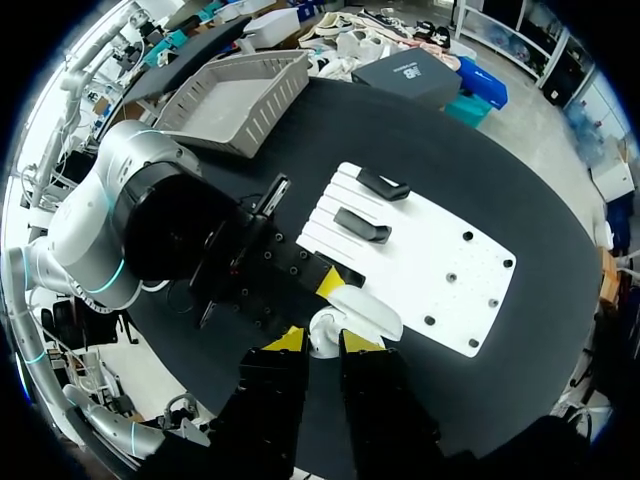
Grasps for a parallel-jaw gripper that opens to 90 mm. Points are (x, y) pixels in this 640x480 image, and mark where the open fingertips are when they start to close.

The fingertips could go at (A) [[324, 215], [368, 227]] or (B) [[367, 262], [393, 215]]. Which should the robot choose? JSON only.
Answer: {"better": "B", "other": "finger_hits_object"}

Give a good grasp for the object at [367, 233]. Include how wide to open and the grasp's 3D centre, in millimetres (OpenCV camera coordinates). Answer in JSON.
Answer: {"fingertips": [[354, 245], [369, 214]], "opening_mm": 43, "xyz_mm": [46, -26, 257]}

